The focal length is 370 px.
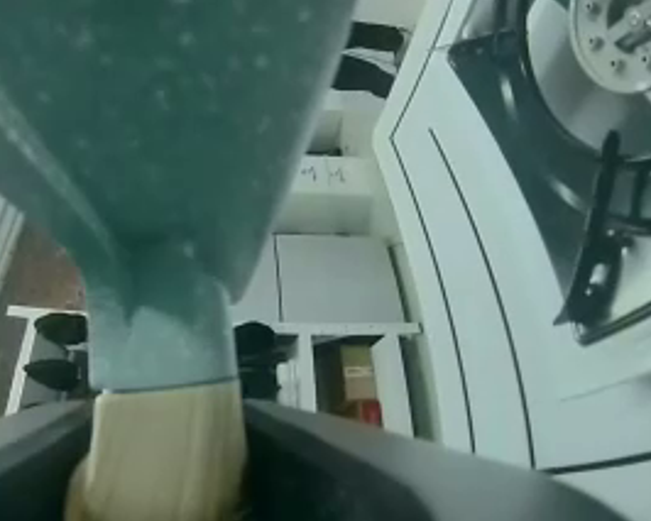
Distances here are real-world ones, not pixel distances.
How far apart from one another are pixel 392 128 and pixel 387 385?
146.9cm

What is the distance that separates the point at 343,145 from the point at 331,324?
1.489 metres

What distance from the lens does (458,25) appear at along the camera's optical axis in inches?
14.56

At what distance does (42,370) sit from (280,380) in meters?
1.047

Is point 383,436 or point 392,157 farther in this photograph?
point 392,157

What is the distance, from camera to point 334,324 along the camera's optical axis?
1.778 metres

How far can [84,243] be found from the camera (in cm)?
6.3

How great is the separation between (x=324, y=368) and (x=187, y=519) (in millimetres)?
1845

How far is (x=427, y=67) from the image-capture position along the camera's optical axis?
0.436m

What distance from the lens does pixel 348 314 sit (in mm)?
1839

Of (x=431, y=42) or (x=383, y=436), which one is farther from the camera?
(x=431, y=42)

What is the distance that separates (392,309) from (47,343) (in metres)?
1.670

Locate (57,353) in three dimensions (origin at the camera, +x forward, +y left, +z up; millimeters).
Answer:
(1390, 1197, -482)

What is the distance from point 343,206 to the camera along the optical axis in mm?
2386

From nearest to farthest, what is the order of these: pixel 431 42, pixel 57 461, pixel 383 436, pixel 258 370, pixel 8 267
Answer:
pixel 57 461 → pixel 383 436 → pixel 431 42 → pixel 258 370 → pixel 8 267

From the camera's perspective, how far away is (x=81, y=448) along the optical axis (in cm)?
7.3

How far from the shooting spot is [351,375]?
1.844m

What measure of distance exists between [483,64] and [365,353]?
5.841 feet

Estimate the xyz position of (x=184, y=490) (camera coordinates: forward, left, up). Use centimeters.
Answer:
(7.3, 2.7, -5.3)

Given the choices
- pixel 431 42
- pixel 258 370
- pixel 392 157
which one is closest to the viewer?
pixel 431 42

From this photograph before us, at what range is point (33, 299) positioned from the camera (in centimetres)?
194.7

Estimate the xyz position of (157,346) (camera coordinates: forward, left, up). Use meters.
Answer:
(0.075, 0.036, -0.020)

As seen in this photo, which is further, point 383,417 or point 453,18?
point 383,417
